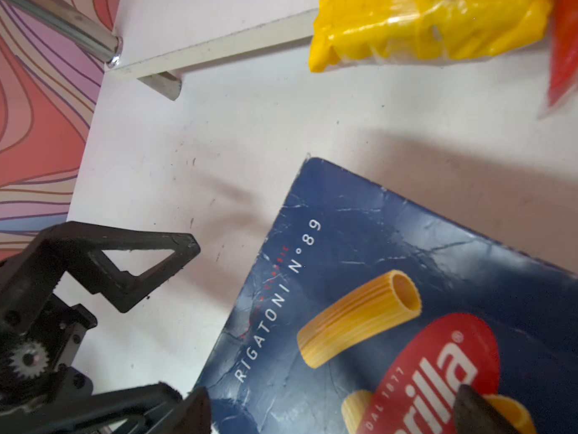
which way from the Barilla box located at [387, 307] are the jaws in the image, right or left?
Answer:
Left.
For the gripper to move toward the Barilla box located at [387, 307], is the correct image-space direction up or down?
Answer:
Up.
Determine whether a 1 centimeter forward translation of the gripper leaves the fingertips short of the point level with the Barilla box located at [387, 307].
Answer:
Yes.
